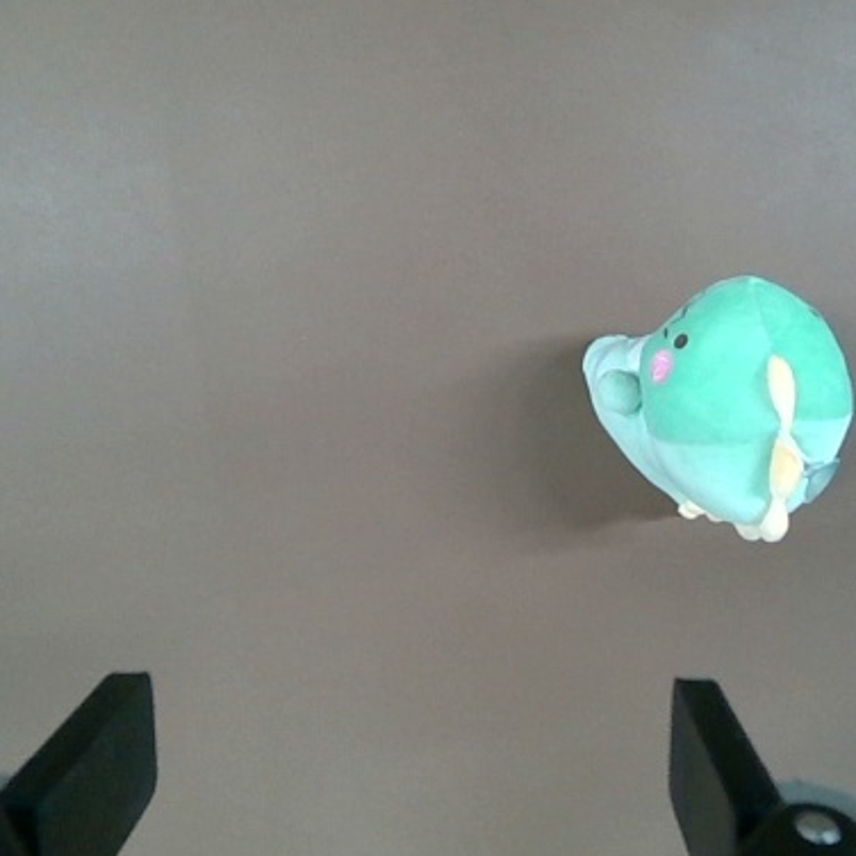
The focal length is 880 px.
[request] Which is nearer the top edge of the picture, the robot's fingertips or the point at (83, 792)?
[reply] the robot's fingertips
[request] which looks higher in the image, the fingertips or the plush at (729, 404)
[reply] the plush at (729, 404)
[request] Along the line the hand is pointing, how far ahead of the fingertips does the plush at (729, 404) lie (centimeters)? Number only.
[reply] 25.5
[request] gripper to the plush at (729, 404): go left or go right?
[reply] right
